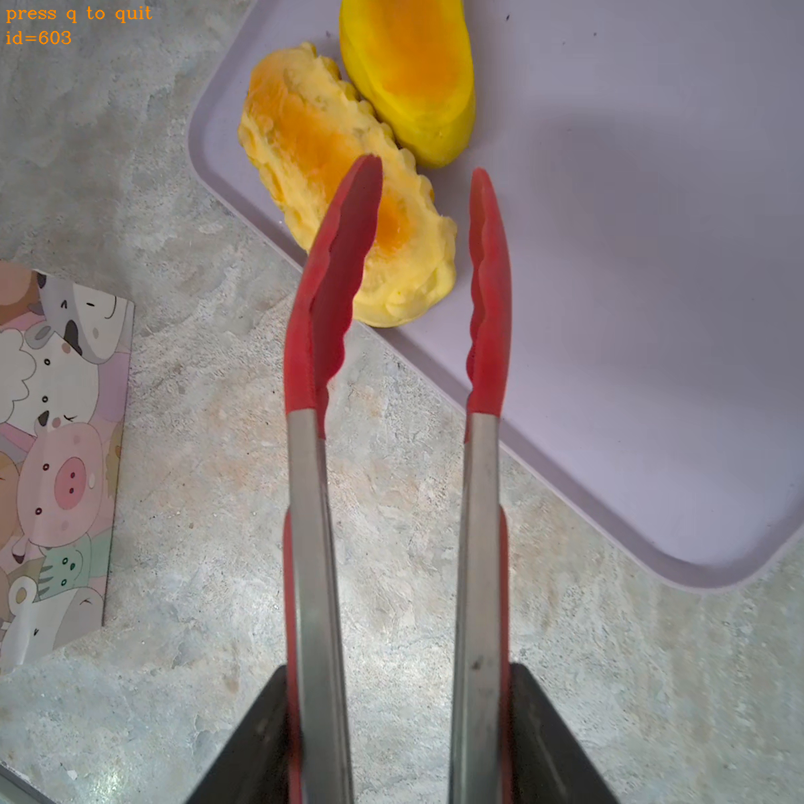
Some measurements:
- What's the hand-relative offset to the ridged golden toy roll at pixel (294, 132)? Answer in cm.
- Left by 4.8 centimeters; up by 11.1 centimeters; forward by 19.6 centimeters.
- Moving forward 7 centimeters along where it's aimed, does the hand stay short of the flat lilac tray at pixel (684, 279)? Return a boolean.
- True
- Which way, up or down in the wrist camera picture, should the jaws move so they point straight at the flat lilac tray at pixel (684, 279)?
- Up.
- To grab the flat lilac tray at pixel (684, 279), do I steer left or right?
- Right.
